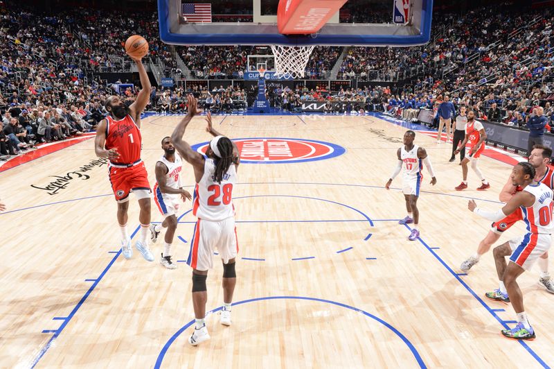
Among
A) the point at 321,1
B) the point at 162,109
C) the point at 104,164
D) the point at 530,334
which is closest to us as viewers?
the point at 530,334

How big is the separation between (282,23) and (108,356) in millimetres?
5982

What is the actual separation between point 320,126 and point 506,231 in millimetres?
13231

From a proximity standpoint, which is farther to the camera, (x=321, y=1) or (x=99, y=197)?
(x=99, y=197)

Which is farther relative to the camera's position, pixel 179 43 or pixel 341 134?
pixel 341 134

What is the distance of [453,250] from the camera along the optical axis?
228 inches

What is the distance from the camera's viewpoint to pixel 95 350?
367 centimetres

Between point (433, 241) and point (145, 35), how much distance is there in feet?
108

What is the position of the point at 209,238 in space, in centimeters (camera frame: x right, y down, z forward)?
(-58, 47, 362)

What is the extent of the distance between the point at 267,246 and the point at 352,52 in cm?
2713

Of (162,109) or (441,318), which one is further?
(162,109)

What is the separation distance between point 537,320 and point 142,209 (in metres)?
4.49

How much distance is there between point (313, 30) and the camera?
24.5 feet

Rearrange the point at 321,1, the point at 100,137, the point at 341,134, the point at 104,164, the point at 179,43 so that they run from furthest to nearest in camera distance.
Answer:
the point at 341,134 > the point at 104,164 > the point at 179,43 > the point at 321,1 > the point at 100,137

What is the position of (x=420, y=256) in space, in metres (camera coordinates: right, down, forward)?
(1.90, 0.96, 5.60)

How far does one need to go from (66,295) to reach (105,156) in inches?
61.8

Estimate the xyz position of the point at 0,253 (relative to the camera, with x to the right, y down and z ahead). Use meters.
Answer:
(-3.71, 0.93, 5.67)

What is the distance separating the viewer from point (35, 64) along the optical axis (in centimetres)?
2416

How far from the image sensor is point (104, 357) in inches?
141

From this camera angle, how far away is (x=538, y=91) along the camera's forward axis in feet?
55.1

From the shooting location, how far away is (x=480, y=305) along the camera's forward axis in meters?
4.41

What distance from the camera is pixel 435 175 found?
1009 centimetres

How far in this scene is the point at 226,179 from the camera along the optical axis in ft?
11.8
